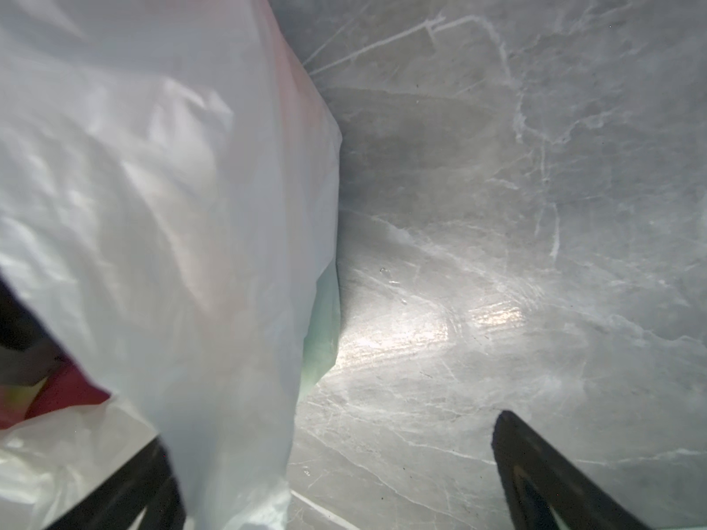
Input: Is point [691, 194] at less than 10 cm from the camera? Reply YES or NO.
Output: NO
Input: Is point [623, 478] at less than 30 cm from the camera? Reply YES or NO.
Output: YES
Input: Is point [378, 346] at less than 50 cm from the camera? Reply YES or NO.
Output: YES
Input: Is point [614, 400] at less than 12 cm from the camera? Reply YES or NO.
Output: NO
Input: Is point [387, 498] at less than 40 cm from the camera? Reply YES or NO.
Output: YES
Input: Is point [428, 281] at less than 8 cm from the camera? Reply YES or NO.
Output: NO
